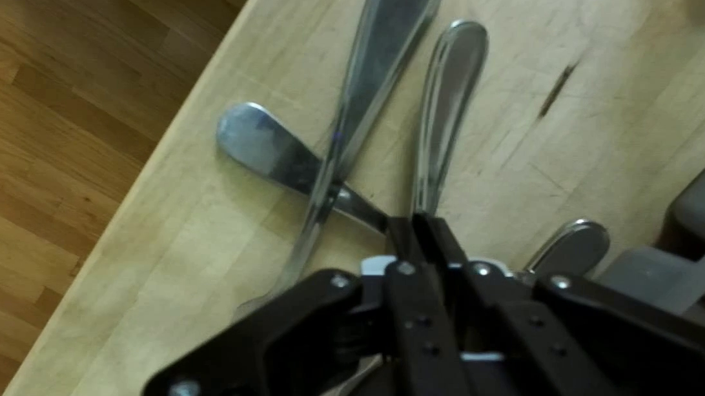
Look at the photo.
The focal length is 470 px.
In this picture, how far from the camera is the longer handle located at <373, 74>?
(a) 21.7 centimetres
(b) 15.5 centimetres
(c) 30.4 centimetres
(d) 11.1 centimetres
(b) 15.5 centimetres
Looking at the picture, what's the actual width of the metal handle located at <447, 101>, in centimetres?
1.5 centimetres
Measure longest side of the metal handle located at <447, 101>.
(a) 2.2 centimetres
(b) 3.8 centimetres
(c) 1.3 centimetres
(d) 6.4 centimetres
(d) 6.4 centimetres
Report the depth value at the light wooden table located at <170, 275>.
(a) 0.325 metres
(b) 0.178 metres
(b) 0.178 metres
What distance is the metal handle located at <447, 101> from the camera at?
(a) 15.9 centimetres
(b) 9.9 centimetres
(a) 15.9 centimetres
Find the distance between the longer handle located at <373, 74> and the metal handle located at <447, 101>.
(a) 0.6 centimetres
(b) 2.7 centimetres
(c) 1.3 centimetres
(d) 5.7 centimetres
(b) 2.7 centimetres
